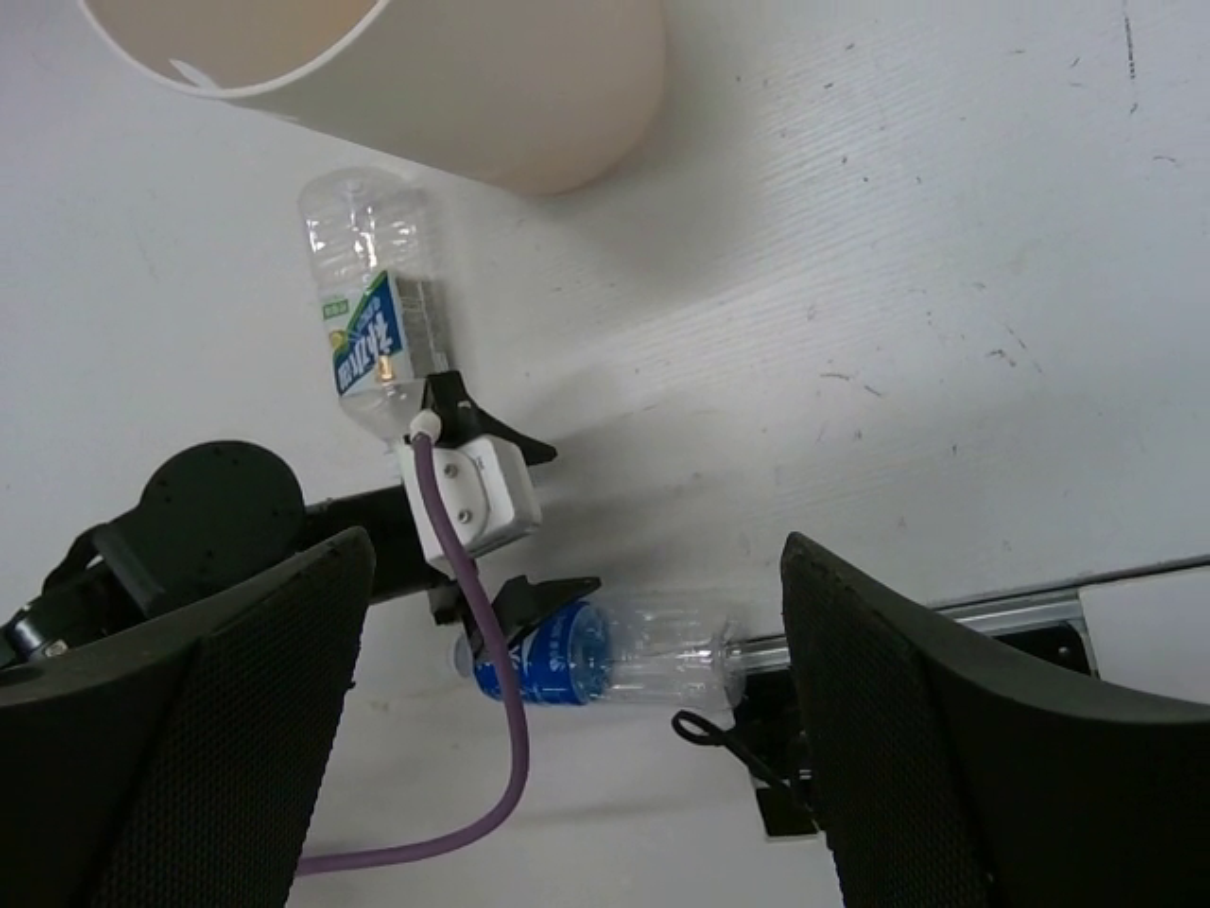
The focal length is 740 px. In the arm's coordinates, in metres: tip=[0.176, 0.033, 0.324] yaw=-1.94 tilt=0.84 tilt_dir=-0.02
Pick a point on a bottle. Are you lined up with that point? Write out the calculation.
Bottle: at (367, 218)
Where the gripper would land if lowered straight down: (788, 439)
Error right in the picture ≈ -0.286 m
Error up in the picture ≈ 0.144 m
Picture right, in the arm's axes = (cos(yaw), sin(yaw)) = (cos(-1.94), sin(-1.94)) = (-0.361, -0.933)
Picture up, in the arm's axes = (-sin(yaw), cos(yaw)) = (0.933, -0.361)
Move = error right × picture right + error up × picture up = -0.286 × (-0.361, -0.933) + 0.144 × (0.933, -0.361) = (0.238, 0.215) m
New position = tip + move = (0.176, 0.033) + (0.238, 0.215) = (0.414, 0.248) m
Distance to move = √(0.238² + 0.215²) = 0.321 m
Lined up (within 0.02 m)? 0.321 ≥ 0.02, so no
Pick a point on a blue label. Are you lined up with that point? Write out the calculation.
Blue label: at (375, 331)
Where the gripper would land if lowered straight down: (788, 439)
Error right in the picture ≈ -0.246 m
Error up in the picture ≈ 0.063 m
Picture right, in the arm's axes = (cos(yaw), sin(yaw)) = (cos(-1.94), sin(-1.94)) = (-0.361, -0.933)
Picture up, in the arm's axes = (-sin(yaw), cos(yaw)) = (0.933, -0.361)
Move = error right × picture right + error up × picture up = -0.246 × (-0.361, -0.933) + 0.063 × (0.933, -0.361) = (0.148, 0.207) m
New position = tip + move = (0.176, 0.033) + (0.148, 0.207) = (0.324, 0.240) m
Distance to move = √(0.148² + 0.207²) = 0.254 m
Lined up (within 0.02 m)? 0.254 ≥ 0.02, so no
